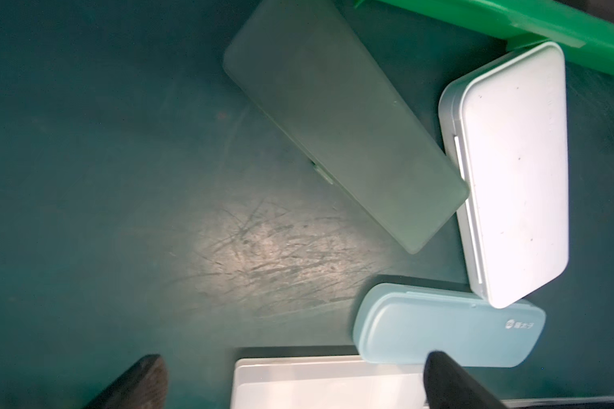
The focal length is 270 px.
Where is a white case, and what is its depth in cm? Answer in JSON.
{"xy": [501, 107], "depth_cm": 19.1}
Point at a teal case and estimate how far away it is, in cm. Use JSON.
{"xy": [410, 321], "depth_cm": 25.4}
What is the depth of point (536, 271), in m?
0.25
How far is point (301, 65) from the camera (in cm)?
15.9
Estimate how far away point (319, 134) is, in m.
0.17
